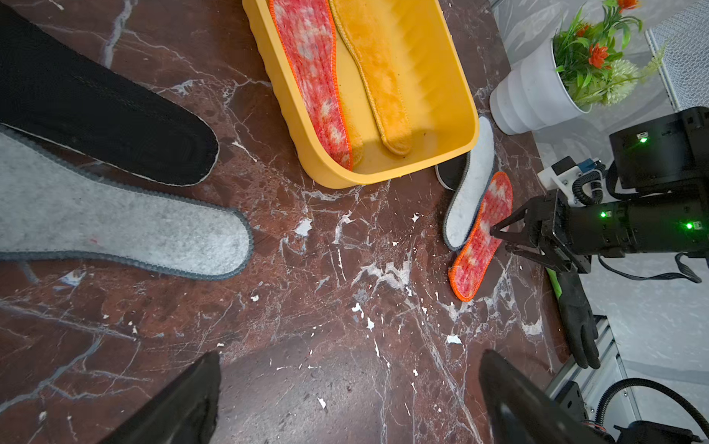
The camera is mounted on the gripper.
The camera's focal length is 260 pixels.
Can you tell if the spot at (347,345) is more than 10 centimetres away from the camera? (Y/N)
Y.

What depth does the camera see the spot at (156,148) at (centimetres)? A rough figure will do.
Approx. 21 centimetres.

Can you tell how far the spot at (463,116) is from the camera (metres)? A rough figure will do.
Approx. 0.34 metres.

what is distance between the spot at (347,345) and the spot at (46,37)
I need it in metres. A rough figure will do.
Approx. 0.34 metres.

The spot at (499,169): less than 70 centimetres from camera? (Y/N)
Y.

